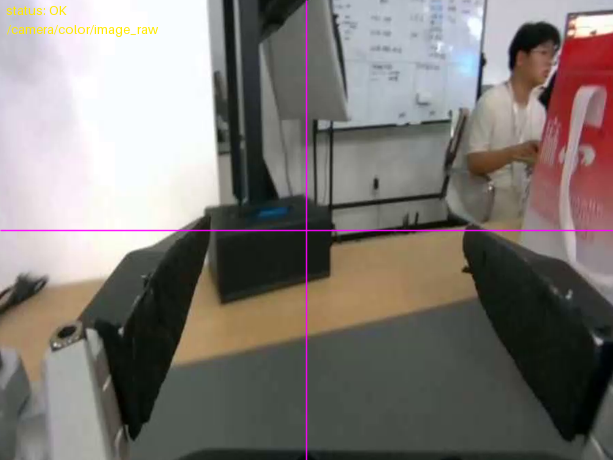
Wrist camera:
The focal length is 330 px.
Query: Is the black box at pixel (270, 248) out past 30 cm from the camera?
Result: Yes
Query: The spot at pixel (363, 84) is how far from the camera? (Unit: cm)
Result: Around 271.3 cm
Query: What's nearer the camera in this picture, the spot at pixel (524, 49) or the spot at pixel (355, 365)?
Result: The spot at pixel (355, 365)
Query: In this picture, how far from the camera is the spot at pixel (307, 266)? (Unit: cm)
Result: Around 56.9 cm
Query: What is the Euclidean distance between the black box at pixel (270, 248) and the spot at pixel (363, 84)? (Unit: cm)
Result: Around 242.5 cm
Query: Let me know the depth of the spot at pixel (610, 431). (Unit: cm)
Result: Around 7.2 cm
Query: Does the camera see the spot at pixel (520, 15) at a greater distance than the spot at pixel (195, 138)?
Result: Yes
